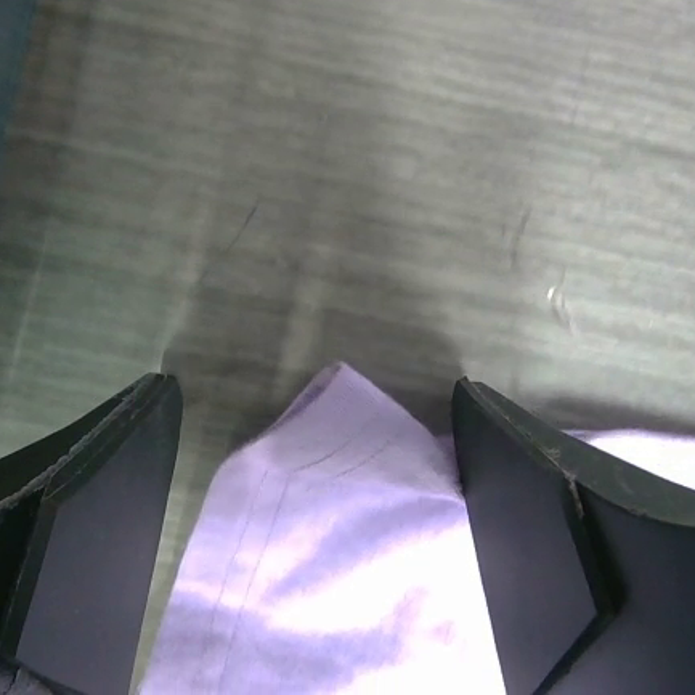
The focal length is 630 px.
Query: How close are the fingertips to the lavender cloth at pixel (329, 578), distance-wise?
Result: About 5.3 centimeters
